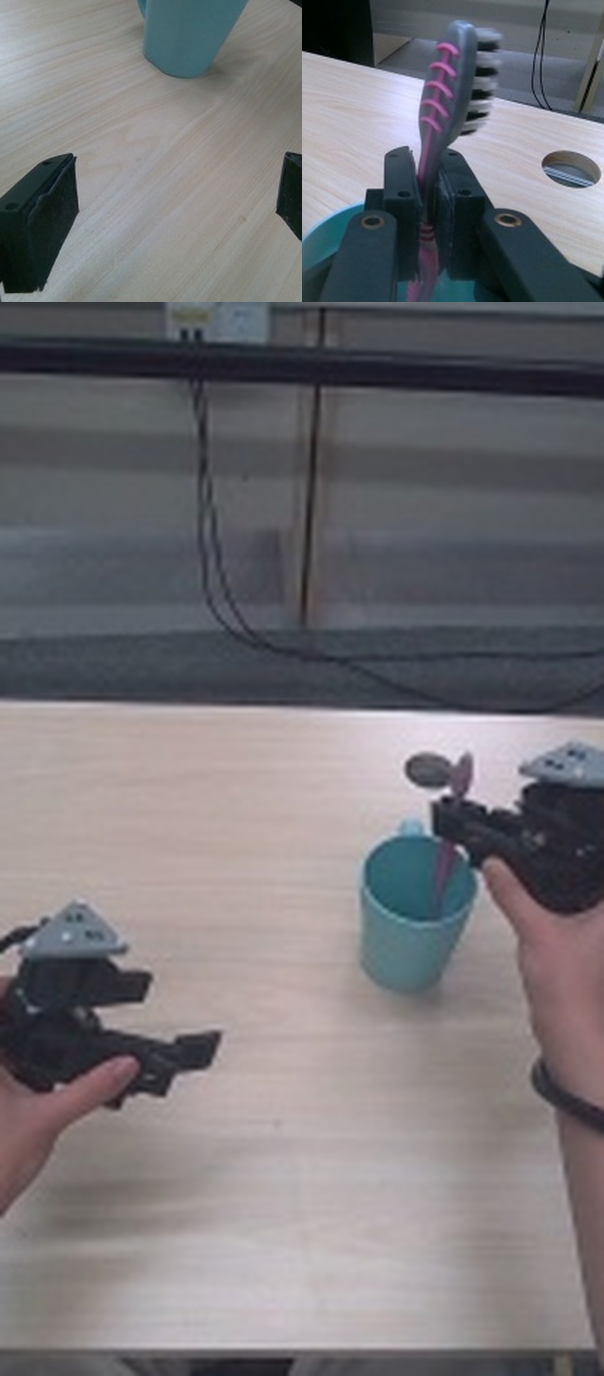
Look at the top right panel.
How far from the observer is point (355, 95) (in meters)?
0.43

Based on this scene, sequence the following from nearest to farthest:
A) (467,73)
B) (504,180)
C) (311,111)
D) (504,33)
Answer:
1. (467,73)
2. (504,180)
3. (311,111)
4. (504,33)

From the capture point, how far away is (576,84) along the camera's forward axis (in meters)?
1.65

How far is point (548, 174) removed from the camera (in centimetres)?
31.4

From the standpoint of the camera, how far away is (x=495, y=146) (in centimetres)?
33.8

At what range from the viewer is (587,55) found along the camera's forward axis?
4.482ft

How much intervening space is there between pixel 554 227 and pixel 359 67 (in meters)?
0.38

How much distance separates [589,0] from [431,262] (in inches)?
53.88

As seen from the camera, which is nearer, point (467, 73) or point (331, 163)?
point (467, 73)

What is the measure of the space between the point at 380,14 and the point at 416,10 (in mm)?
230

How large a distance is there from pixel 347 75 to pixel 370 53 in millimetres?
1063

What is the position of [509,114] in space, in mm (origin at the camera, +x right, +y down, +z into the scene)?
(65, -44, 386)

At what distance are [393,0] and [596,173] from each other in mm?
1518

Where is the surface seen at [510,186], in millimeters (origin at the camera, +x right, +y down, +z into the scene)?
(51, 32, 296)

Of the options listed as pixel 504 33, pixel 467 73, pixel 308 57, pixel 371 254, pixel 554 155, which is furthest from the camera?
pixel 504 33

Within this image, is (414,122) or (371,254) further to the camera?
(414,122)

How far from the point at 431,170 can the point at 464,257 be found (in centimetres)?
2.5

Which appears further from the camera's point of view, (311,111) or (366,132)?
(311,111)

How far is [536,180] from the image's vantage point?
302mm

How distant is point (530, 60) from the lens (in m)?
1.74

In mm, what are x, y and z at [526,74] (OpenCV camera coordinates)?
(374, -401, 1717)

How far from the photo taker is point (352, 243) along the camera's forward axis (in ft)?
0.20

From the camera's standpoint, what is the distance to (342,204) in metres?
0.28
